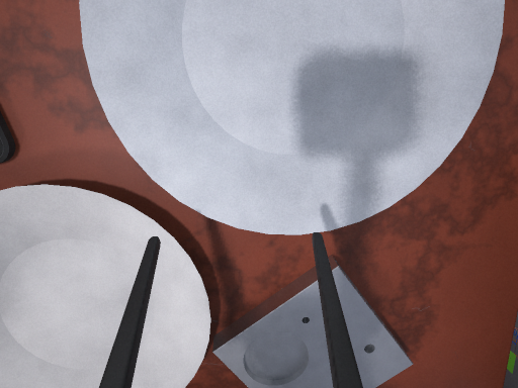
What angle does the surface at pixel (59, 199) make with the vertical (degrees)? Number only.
69

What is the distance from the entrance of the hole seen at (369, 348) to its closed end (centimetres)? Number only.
0.5

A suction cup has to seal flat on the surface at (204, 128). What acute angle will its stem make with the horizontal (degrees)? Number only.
68

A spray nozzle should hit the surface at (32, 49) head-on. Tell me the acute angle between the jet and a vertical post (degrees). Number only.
0

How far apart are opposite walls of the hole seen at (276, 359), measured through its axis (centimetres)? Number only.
4.0

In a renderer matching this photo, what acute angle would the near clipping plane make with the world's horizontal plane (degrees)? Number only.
16

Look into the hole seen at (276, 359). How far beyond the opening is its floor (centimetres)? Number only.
0.4

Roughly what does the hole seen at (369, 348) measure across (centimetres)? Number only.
0.7

